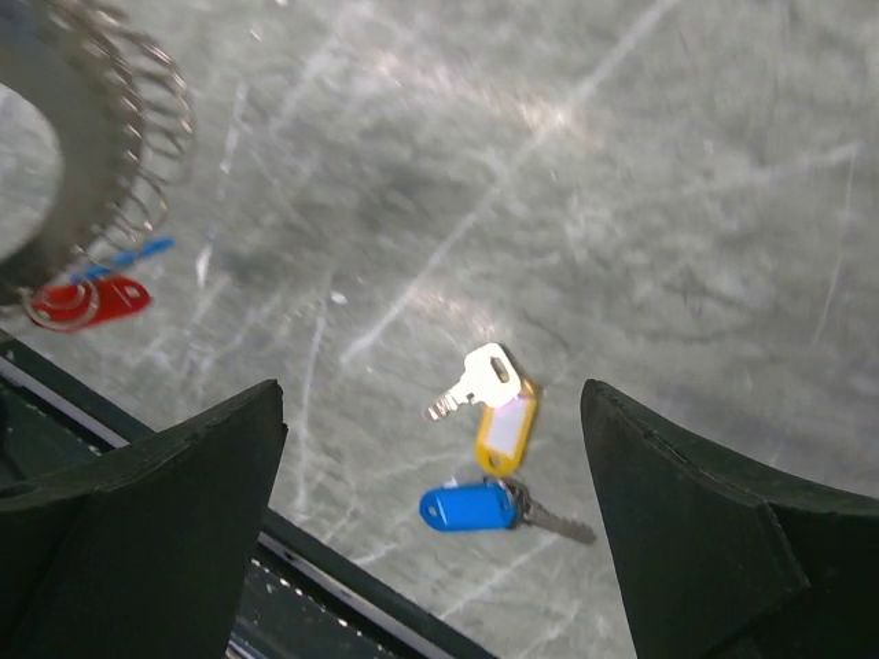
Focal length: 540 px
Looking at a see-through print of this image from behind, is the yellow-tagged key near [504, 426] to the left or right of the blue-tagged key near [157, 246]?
Left.

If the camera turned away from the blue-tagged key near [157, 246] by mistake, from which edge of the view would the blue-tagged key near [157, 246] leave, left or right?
Left.

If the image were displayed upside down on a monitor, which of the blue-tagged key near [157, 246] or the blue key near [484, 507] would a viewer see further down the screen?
The blue-tagged key.

